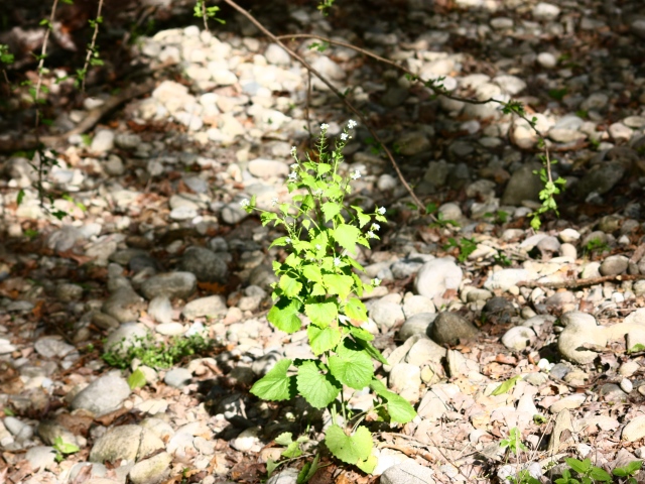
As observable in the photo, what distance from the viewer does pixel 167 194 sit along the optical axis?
5.35 m

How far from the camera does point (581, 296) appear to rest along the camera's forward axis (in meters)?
3.52

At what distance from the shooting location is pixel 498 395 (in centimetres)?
301

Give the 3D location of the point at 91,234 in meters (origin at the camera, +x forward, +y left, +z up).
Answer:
(4.99, 1.72, 0.06)

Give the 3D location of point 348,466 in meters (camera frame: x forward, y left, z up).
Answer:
(2.76, -0.11, -0.93)

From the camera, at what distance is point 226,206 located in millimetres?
5193

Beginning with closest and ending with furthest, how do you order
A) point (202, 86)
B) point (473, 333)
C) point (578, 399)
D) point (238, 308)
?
1. point (578, 399)
2. point (473, 333)
3. point (238, 308)
4. point (202, 86)

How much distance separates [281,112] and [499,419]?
153 inches

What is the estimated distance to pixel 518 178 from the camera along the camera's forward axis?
4718mm

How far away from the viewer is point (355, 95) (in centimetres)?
614

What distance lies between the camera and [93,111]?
5.95 meters

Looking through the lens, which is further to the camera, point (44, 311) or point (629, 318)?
point (44, 311)

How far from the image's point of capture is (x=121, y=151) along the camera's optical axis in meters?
5.74

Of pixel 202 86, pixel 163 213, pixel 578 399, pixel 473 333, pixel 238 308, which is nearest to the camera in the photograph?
pixel 578 399

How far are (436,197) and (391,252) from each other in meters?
0.73

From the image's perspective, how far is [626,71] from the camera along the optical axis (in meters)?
5.86

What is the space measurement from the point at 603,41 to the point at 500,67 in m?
1.03

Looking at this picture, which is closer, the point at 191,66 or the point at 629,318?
the point at 629,318

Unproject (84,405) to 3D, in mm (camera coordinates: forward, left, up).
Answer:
(3592, 1275, -876)

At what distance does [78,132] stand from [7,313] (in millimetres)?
2042

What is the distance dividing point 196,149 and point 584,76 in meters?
3.48

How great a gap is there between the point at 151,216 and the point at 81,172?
82 cm

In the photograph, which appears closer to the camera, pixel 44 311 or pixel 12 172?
pixel 44 311
